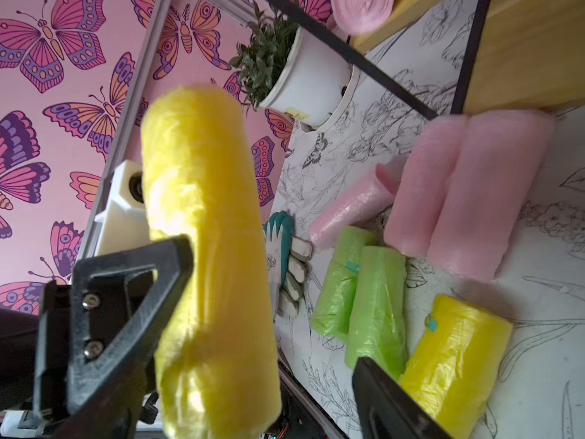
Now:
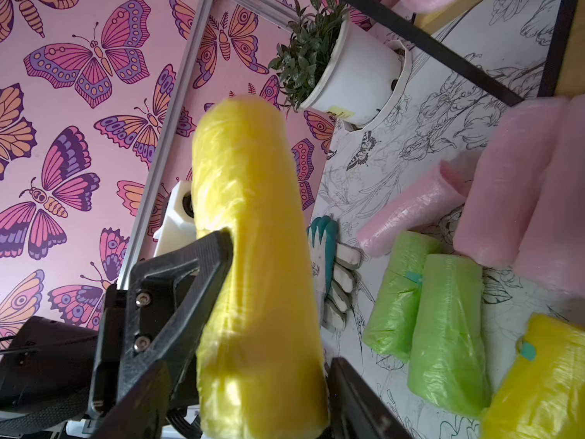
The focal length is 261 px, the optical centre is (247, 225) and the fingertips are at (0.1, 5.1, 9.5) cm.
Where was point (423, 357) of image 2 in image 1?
[357, 335]
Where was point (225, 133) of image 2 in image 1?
[181, 127]
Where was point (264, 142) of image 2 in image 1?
[224, 141]
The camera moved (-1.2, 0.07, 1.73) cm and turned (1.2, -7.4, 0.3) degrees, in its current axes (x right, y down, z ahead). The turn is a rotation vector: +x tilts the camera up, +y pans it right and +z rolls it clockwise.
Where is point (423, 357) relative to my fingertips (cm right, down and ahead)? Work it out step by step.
Same point in image 1: (357, 335)
Lens distortion: small
With the camera's turn undone = (357, 335) rotated by (-1.2, 7.4, -0.3) degrees = (401, 348)
Parallax in x = 401 − 423 = -22 px
Pixels from centre = 401 − 247 = 154 px
Depth = (focal length × move right − pixels from centre × move ahead) / parallax = (261 × (-1.2) − 154 × 1.73) / (-22) = (-313.2 − 266.42) / (-22) = -579.62 / (-22) = 26.3 cm
Right of the camera ≈ 17.8 cm
Down from the camera ≈ 12.4 cm
From the fingertips = (right, down, depth) − fingertips = (17.8, 12.4, 26.3) − (0.1, 5.1, 9.5) = (17.7, 7.3, 16.8) cm
Is that point where the fingertips would close? no
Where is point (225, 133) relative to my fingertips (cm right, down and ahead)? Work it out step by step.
Same point in image 1: (181, 127)
Lens distortion: small
With the camera's turn undone = (181, 127) rotated by (-1.2, 7.4, -0.3) degrees = (216, 136)
Parallax in x = 216 − 225 = -9 px, too small to triangulate
Depth ≈ 11.9 cm
Right of the camera ≈ -1.0 cm
Down from the camera ≈ -3.9 cm
From the fingertips = (right, down, depth) − fingertips = (-1.0, -3.9, 11.9) − (0.1, 5.1, 9.5) = (-1.1, -9.0, 2.4) cm
Is that point where the fingertips would close? no
